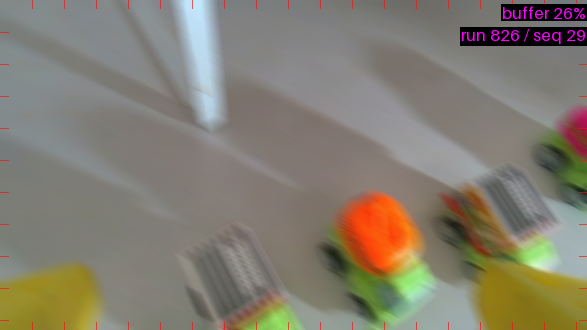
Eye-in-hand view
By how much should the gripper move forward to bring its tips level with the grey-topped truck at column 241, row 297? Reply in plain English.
Estimated 2.5cm.
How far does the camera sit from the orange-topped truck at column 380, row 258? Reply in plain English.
The camera is 14.3cm from the orange-topped truck at column 380, row 258.
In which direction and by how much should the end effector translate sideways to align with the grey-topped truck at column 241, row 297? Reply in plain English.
Close to 1.4cm left.
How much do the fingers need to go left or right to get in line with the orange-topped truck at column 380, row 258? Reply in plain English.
It's 3.6cm right.
